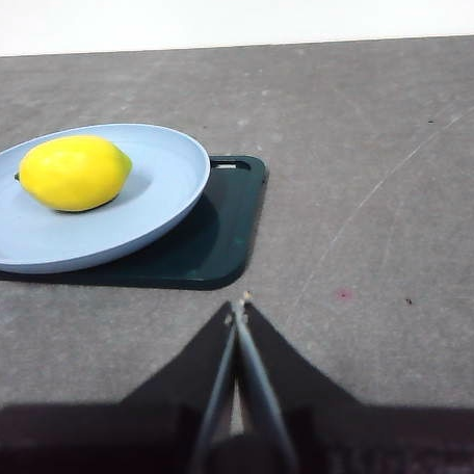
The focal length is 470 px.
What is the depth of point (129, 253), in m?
0.30
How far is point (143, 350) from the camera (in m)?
0.26
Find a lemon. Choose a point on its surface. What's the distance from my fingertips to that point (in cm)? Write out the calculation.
Where the fingertips would meet: at (240, 335), depth ≈ 12.3 cm
Lemon: at (77, 173), depth ≈ 33.1 cm
Forward = object depth - fingertip depth = 33.1 - 12.3 = 20.8 cm
Right of the fingertips ≈ -11.3 cm
Down from the fingertips ≈ -6.5 cm
Total distance = √(forward² + right² + down²) = √(20.8² + (-11.3)² + (-6.5)²) = 24.5 cm
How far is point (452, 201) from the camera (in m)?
0.35
